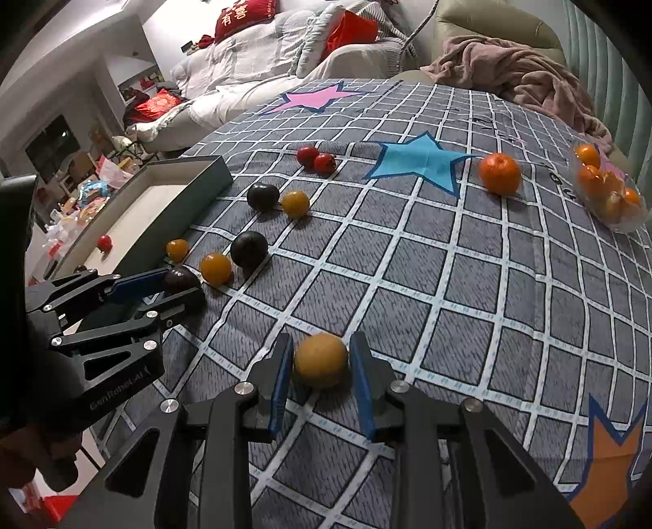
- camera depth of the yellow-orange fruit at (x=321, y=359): 10.5 centimeters
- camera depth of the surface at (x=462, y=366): 10.7 centimeters
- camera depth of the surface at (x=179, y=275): 15.3 centimeters
